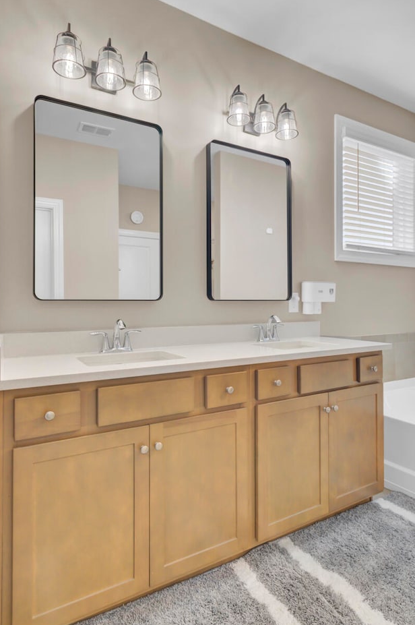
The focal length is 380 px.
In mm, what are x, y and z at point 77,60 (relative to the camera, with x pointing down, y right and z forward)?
(-1102, -567, 1667)

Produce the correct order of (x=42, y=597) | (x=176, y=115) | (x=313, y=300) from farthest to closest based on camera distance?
(x=313, y=300)
(x=176, y=115)
(x=42, y=597)

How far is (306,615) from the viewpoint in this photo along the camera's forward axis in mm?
1330

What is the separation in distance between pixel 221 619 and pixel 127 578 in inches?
13.8

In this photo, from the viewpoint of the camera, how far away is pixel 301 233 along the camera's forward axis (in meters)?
2.51

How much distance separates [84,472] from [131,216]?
1.20 m

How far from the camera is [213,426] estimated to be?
4.99ft

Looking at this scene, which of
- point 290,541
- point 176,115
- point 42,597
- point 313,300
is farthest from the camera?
point 313,300

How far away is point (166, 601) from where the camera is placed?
140 cm

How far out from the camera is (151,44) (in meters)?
2.01

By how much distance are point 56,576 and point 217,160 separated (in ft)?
6.68

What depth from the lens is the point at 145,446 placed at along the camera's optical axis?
4.46 feet

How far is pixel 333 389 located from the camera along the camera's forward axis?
1.87 meters

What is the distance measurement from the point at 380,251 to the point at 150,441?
2402mm

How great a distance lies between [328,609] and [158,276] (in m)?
1.55

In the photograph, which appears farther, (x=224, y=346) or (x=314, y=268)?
(x=314, y=268)

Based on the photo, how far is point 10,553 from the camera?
116 cm

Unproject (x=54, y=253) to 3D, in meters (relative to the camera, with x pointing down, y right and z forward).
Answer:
(-0.27, -0.70, 1.74)

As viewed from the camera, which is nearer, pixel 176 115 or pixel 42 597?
pixel 42 597

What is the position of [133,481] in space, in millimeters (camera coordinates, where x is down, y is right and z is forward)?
(596, -260, 1347)

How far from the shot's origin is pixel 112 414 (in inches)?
51.4

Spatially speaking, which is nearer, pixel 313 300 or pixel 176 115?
pixel 176 115

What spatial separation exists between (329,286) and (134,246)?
1359 mm
